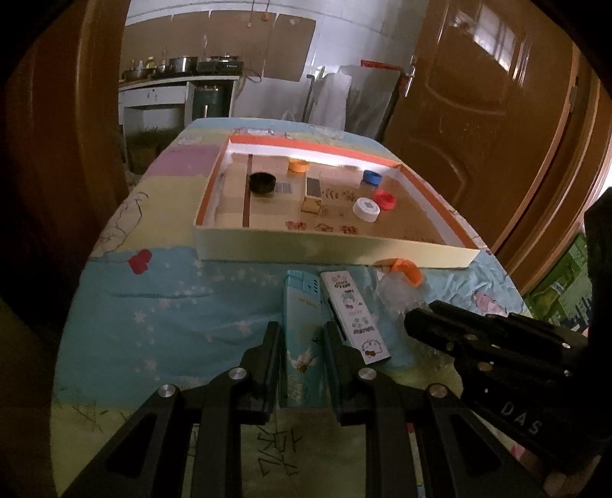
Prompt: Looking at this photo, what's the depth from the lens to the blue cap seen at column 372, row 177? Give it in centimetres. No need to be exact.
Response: 33 centimetres

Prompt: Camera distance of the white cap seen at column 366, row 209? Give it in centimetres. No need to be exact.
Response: 25 centimetres

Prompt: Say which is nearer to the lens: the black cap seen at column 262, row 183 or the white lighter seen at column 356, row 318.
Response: the white lighter

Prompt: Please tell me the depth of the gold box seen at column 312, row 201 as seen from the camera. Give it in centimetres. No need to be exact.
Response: 23 centimetres

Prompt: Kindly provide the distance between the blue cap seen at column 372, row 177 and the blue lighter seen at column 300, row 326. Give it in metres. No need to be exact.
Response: 0.28 metres

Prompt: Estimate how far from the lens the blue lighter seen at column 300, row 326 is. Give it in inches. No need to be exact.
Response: 5 inches

